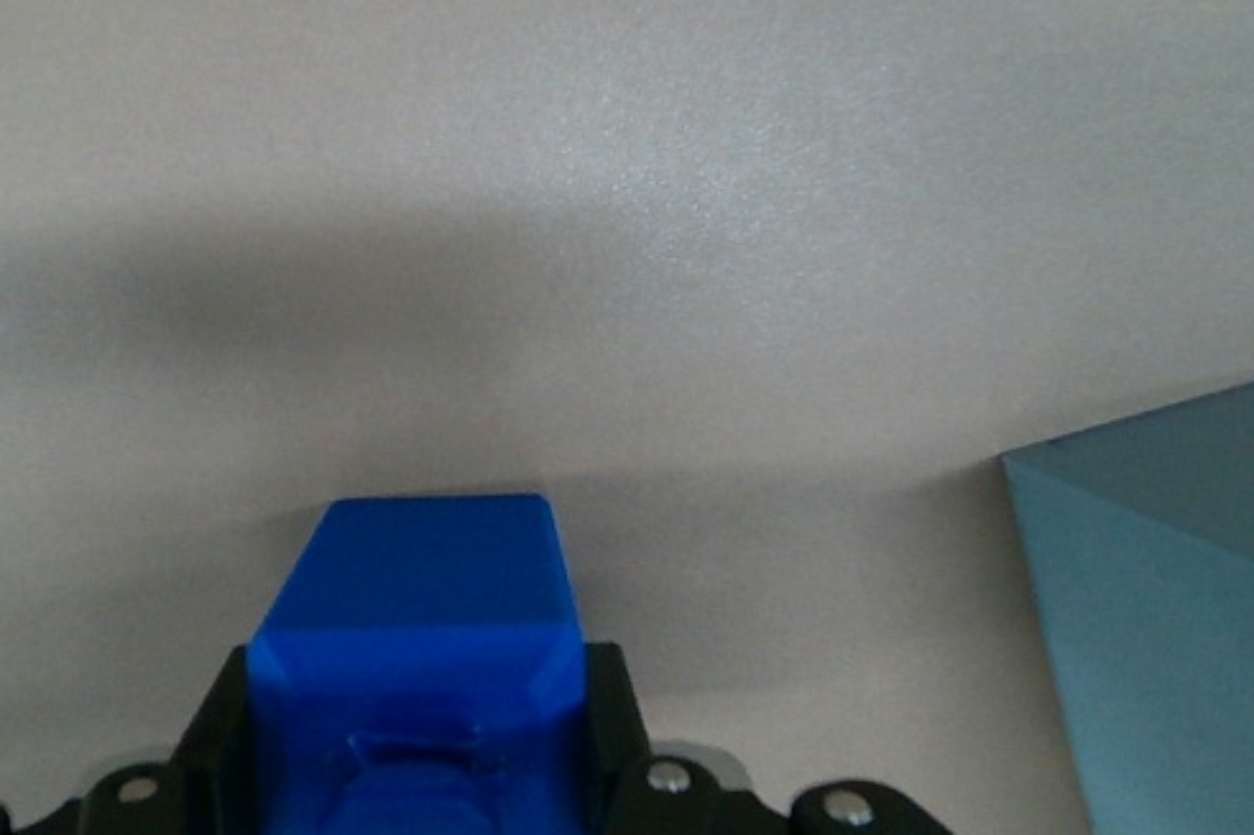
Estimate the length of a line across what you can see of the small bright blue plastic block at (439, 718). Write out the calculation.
True size ≈ 4.2 cm
Endpoints: (257, 721), (581, 717)
Size in the image = √((581 - 257)² + (721 - 717)²) = 324 px
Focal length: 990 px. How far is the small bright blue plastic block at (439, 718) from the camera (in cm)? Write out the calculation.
Depth = focal length · true size / size in the image = 990 · 4.2 / 324 = 12.8 cm
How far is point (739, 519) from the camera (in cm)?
19.7
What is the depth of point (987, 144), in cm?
19.3
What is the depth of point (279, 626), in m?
0.131
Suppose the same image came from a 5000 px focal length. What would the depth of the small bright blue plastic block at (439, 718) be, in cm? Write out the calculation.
Depth = focal length · true size / size in the image = 5000 · 4.2 / 324 = 64.8 cm
